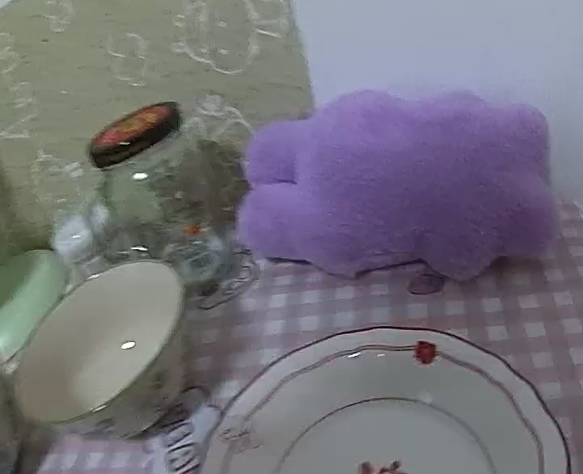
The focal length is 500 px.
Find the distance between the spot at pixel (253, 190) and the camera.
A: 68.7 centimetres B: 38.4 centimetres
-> B
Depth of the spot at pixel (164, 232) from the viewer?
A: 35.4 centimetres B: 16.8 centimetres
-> A
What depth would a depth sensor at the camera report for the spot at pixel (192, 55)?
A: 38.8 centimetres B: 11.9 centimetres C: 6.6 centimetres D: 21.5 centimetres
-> A
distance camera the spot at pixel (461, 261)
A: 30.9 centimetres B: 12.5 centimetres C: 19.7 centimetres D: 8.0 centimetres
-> A
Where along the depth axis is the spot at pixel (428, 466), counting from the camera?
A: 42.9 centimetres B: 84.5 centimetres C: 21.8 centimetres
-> C
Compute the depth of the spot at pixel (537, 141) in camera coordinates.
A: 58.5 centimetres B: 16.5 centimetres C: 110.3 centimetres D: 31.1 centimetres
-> D
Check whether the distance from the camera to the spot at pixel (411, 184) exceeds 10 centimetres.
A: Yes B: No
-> A
